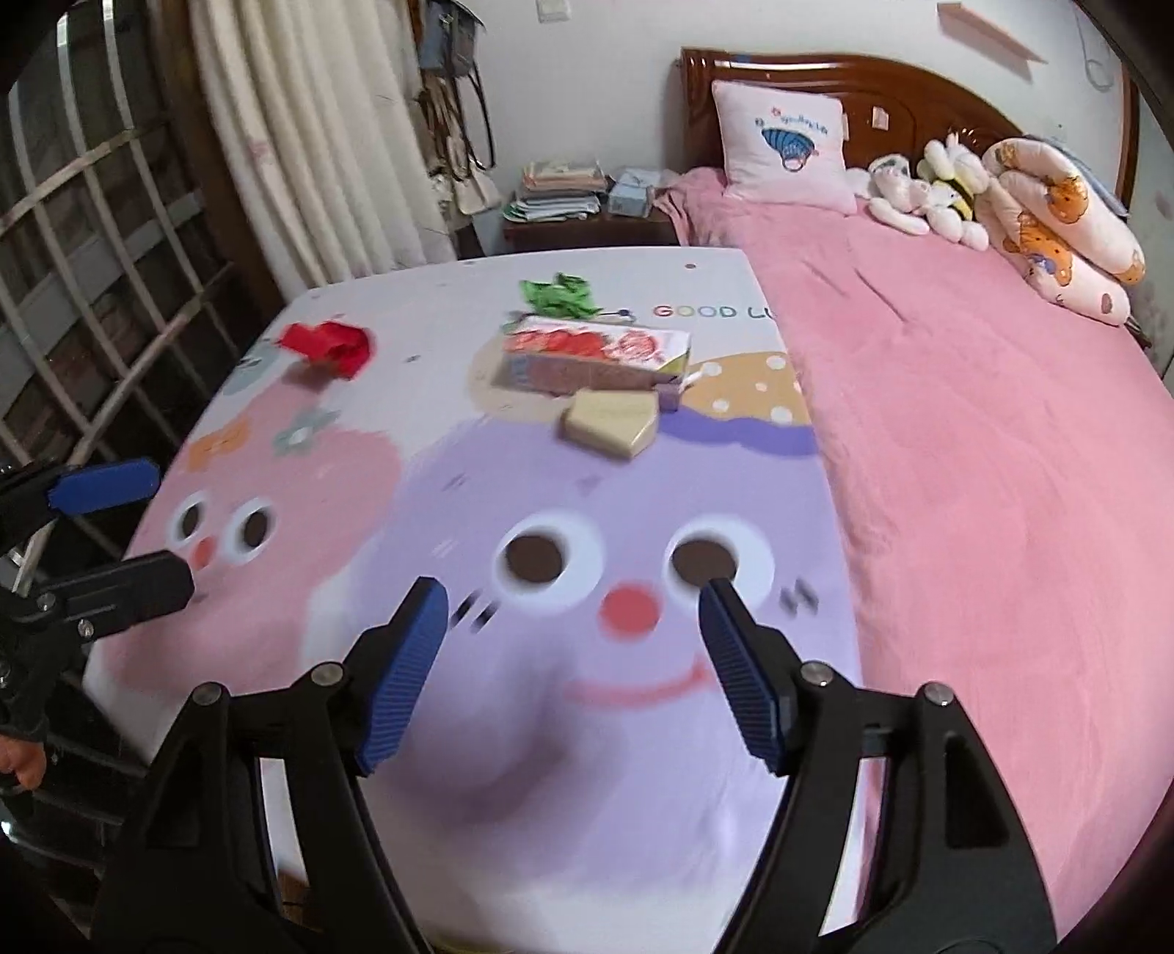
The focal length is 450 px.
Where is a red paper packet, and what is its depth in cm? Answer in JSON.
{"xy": [327, 346], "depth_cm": 40.0}
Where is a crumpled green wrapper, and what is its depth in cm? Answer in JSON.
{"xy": [560, 294], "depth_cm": 40.4}
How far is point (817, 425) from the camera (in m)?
0.51
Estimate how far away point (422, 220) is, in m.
0.92
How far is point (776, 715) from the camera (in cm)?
6.7
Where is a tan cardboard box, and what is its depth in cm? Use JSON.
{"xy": [610, 425], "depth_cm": 31.7}
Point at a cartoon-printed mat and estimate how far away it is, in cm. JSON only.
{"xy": [588, 808], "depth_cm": 18.3}
